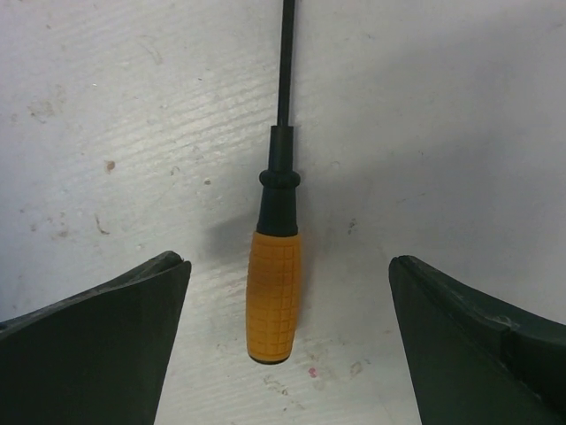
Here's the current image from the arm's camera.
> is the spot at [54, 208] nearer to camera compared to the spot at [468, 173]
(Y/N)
N
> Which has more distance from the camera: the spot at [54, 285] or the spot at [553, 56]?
spot at [54, 285]
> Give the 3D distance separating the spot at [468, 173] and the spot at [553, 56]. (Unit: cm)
5.0
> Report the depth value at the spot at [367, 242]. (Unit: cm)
16.2
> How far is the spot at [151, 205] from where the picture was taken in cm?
16.9
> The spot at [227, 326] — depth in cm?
18.1
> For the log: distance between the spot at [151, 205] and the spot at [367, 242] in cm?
9.4
